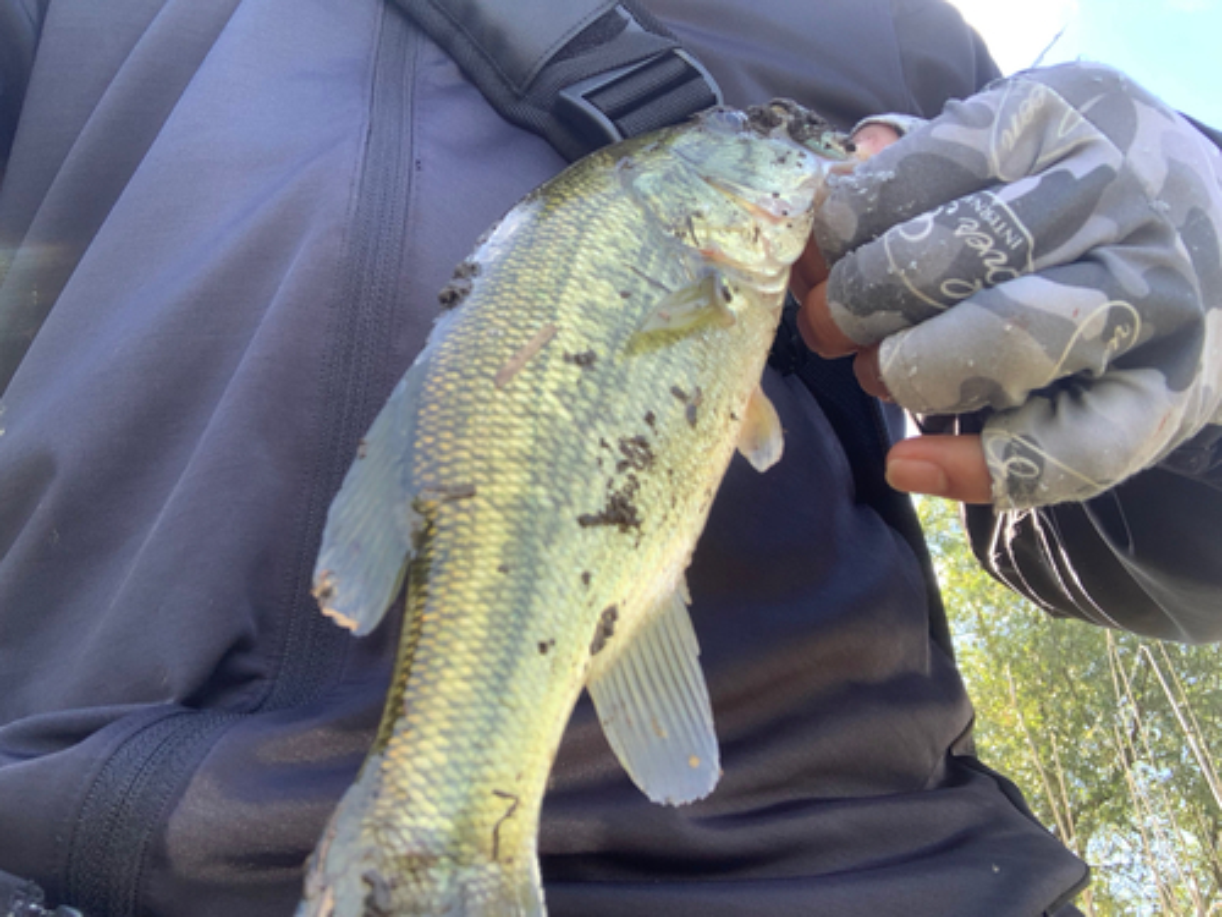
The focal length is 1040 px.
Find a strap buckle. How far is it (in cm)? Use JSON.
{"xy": [636, 99], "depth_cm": 29.0}
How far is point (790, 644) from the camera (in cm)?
26.6
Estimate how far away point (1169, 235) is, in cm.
22.3
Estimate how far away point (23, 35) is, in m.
0.291
